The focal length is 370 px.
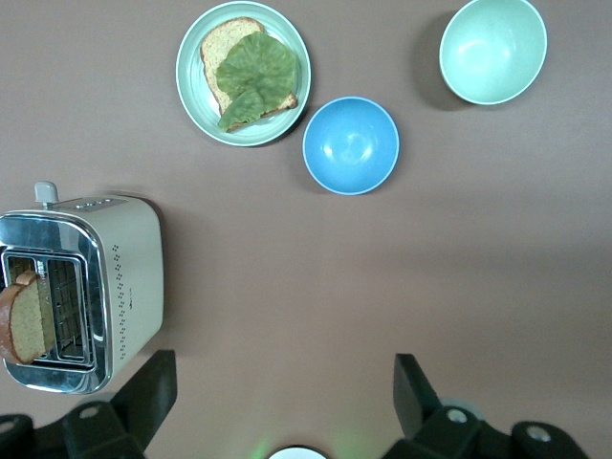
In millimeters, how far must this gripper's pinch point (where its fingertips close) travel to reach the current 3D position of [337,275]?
459

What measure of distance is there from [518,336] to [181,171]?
62.4 centimetres

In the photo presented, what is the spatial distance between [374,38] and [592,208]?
0.420 m

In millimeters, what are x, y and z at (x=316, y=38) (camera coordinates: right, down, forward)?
(10, -286, 541)

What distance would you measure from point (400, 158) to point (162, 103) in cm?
38.1

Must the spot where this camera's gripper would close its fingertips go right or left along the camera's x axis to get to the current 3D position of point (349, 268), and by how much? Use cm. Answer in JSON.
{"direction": "right", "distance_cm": 7.7}

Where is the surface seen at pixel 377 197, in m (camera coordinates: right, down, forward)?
(0.108, -0.057, 0.587)

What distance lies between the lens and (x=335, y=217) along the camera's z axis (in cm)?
59.9

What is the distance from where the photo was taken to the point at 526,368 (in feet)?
2.071

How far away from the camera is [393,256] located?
60.5cm

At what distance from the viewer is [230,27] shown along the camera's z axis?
0.527 m

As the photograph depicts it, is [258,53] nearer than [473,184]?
Yes

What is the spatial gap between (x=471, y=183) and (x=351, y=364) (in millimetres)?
367

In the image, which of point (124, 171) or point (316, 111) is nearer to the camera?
point (316, 111)

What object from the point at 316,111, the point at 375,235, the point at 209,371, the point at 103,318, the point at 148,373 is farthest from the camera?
the point at 209,371

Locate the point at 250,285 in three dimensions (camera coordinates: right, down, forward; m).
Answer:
(-0.101, 0.089, 0.636)

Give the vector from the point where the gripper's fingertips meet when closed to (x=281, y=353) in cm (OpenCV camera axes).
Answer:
(-3.9, 15.1, 49.7)

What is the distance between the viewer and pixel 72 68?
575mm

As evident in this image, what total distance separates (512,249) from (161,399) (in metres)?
0.590

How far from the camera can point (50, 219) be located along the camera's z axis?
0.440 meters

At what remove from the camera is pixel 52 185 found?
493 millimetres

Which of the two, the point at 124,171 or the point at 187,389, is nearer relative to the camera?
the point at 124,171

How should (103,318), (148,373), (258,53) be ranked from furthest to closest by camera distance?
(258,53)
(103,318)
(148,373)

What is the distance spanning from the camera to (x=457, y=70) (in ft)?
1.706

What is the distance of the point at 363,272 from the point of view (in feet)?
2.018

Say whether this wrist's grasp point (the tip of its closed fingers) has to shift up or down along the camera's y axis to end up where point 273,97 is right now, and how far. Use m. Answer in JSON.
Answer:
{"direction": "up", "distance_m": 0.260}

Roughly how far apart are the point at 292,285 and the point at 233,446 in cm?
35.6
